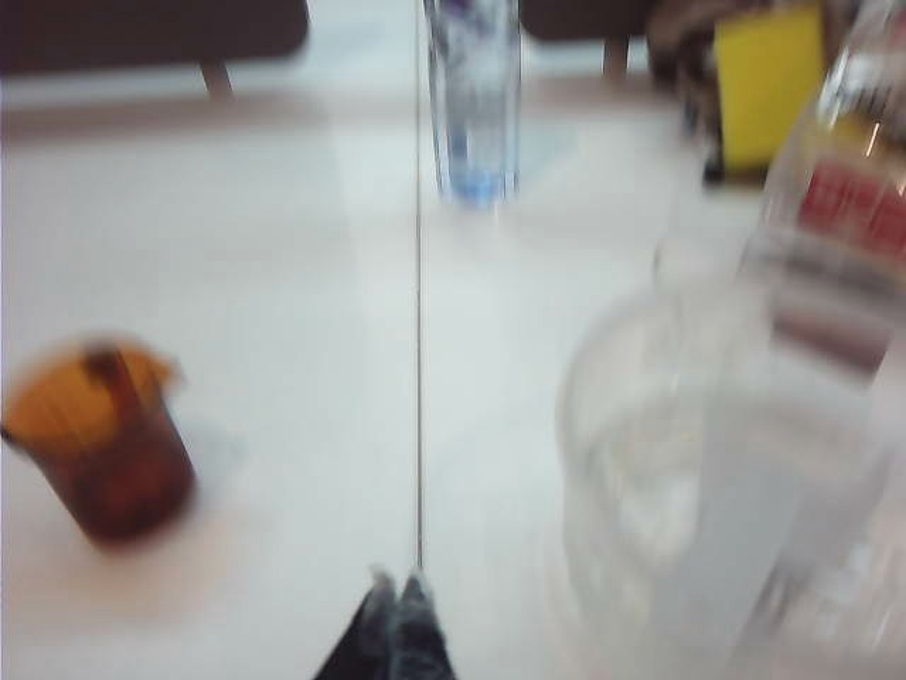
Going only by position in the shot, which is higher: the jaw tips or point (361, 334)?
point (361, 334)
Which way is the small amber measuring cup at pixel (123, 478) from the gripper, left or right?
left
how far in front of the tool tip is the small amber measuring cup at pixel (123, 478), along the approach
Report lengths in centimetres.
12.2 cm
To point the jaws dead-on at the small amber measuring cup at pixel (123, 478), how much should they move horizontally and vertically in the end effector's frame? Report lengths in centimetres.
left 12.6 cm, then down 9.7 cm
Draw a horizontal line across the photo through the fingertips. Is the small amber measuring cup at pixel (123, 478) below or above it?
above
